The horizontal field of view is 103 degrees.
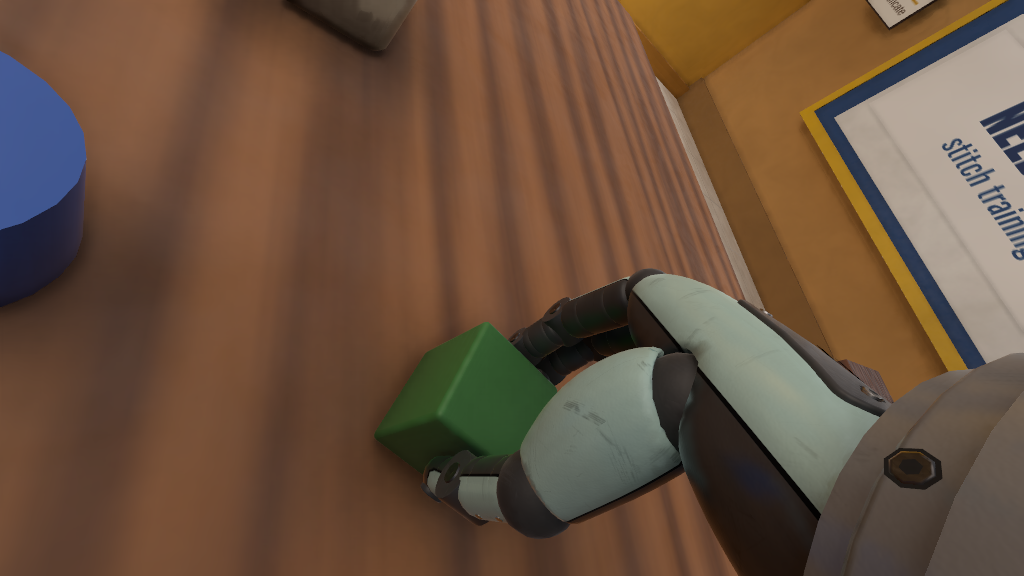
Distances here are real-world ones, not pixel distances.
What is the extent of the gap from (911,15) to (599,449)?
544.9cm

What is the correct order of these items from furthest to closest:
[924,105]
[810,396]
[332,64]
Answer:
[924,105]
[332,64]
[810,396]

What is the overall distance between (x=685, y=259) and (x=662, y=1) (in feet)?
15.757

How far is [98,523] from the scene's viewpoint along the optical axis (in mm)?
90

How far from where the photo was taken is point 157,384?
106 millimetres

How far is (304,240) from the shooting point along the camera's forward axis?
0.149m

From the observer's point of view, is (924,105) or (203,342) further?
(924,105)

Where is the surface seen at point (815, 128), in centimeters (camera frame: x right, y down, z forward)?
(290.6, -152.7, 391.7)

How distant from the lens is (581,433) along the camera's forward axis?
77mm

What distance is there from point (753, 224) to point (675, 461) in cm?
494.0

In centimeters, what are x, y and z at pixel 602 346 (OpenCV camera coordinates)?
(3.3, 2.2, 15.1)

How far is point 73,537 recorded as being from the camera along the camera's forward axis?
0.087 meters

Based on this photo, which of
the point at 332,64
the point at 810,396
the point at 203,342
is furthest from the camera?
the point at 332,64

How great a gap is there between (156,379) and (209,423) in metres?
0.017

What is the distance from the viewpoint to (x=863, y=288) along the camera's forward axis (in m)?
3.567

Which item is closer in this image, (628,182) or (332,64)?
(332,64)

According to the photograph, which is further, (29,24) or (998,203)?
(998,203)

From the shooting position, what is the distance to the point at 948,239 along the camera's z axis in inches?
123.45

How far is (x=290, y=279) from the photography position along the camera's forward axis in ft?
0.460

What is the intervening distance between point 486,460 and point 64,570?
89 millimetres

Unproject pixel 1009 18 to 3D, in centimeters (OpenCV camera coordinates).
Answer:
(379.9, -205.8, 312.4)

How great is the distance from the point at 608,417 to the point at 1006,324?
4.422m

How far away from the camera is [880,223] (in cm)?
344.0
